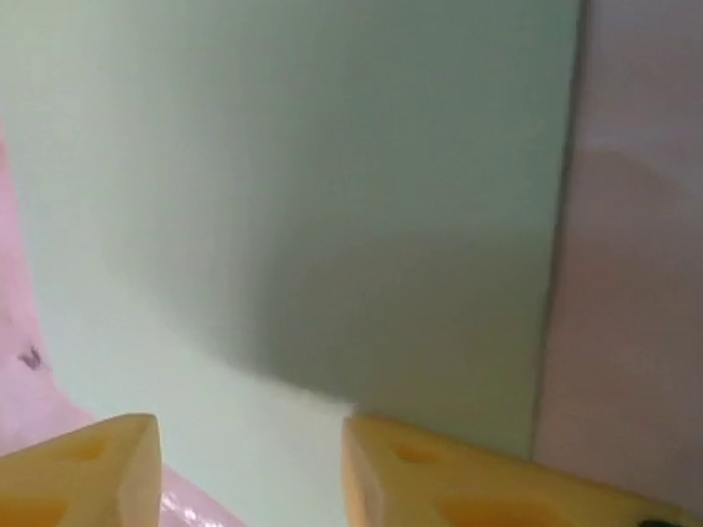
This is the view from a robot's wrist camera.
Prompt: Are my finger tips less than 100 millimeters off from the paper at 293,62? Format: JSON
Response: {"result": true}

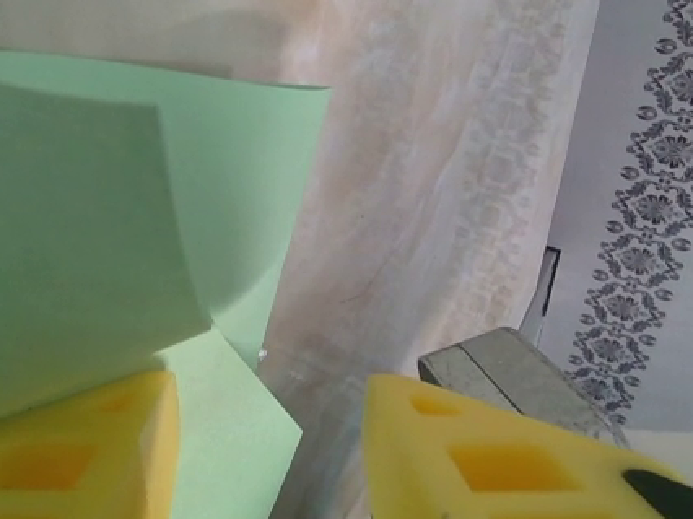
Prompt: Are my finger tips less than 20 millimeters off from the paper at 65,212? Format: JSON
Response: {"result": false}

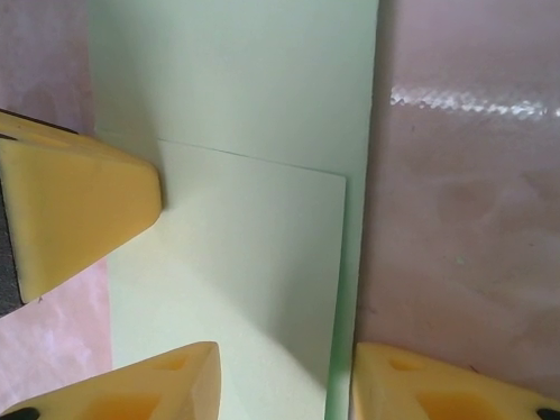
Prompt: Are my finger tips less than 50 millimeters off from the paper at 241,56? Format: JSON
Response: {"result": false}

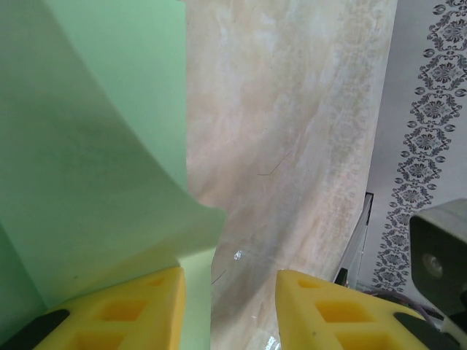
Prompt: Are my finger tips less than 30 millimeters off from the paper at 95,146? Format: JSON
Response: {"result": false}

